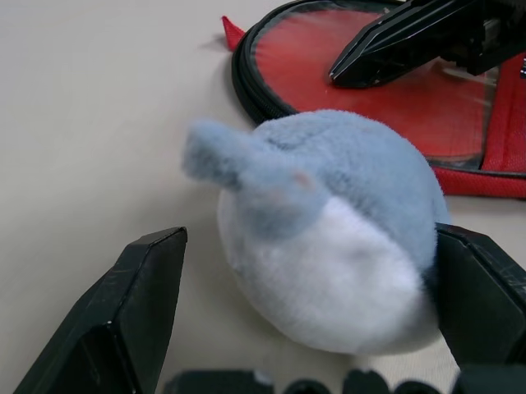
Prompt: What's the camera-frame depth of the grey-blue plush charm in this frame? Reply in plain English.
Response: Roughly 0.074 m.

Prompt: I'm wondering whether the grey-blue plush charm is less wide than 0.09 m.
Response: Yep

